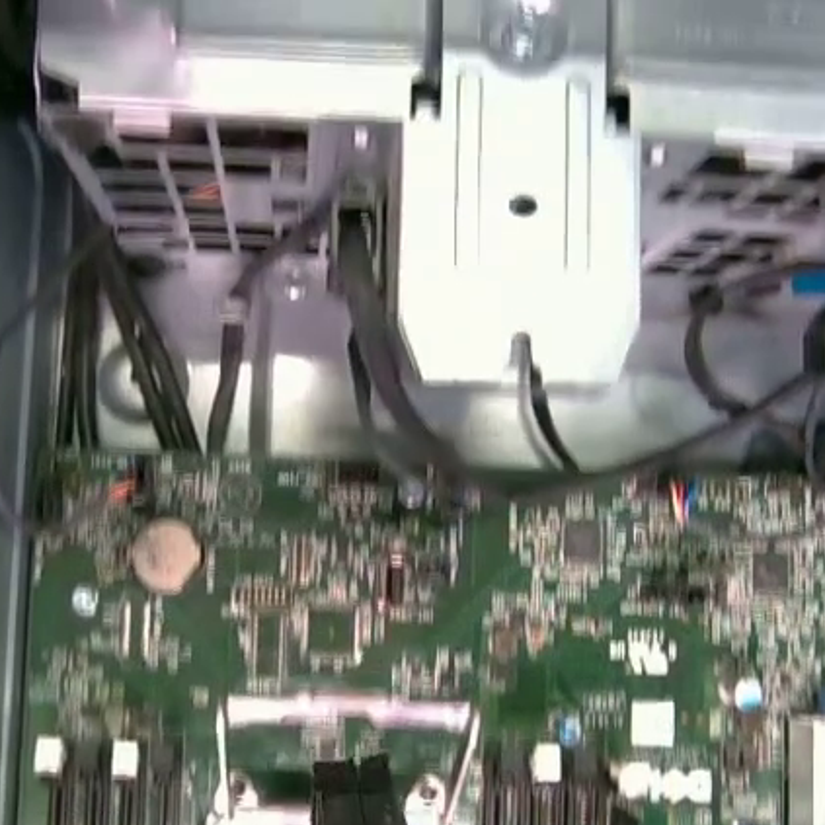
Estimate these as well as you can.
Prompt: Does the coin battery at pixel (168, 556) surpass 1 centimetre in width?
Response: yes

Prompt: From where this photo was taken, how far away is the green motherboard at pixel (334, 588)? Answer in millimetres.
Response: around 228 millimetres

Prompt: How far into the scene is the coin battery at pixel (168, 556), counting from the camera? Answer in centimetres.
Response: around 22.1 centimetres

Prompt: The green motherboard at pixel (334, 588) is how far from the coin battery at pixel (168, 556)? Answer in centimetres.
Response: around 4.9 centimetres

